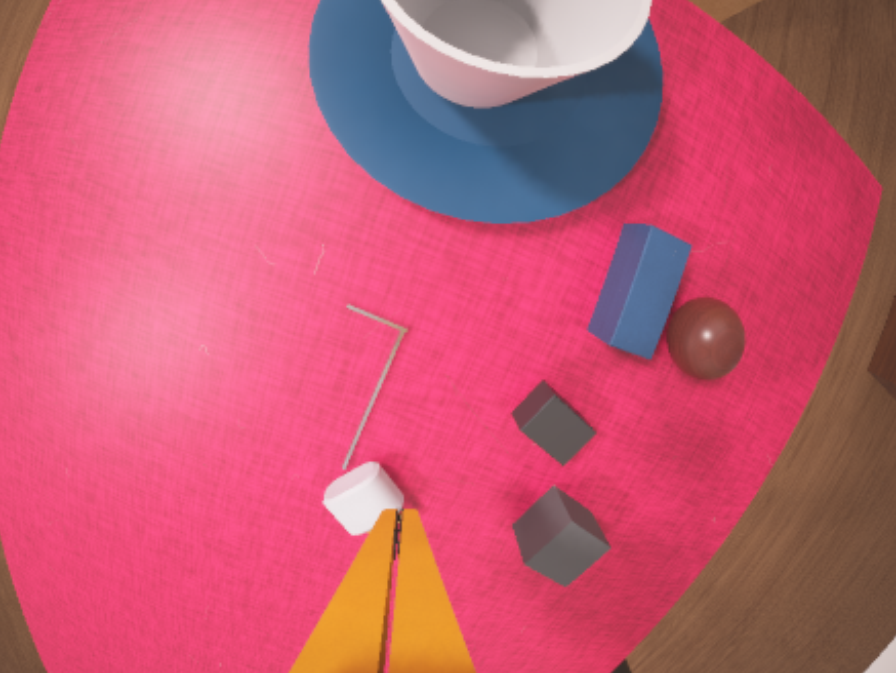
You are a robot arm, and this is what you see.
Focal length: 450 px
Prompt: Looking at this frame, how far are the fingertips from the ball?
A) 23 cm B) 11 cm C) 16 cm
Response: C

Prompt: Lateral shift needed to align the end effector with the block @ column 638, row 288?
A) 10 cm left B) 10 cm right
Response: B

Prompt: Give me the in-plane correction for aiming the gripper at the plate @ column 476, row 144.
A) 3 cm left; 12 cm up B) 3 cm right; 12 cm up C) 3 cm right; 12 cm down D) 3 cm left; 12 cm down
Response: B

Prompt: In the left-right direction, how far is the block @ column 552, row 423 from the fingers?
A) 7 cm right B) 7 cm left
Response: A

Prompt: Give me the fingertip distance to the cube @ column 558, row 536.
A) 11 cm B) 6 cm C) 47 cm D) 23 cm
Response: A

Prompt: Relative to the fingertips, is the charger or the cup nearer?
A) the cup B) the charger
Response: B

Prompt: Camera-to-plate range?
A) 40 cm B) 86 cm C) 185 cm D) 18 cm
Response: D

